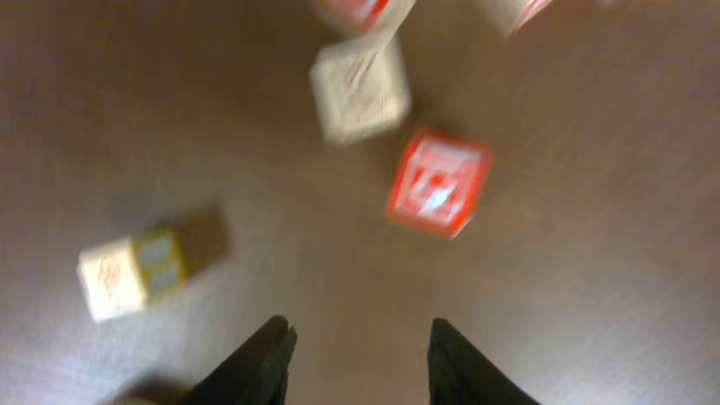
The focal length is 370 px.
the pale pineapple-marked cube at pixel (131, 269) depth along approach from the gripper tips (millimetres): 66
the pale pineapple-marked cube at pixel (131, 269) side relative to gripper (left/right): left
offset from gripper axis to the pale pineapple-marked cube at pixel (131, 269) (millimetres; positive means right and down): [-104, 27]
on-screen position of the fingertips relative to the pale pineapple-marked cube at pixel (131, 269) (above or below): below
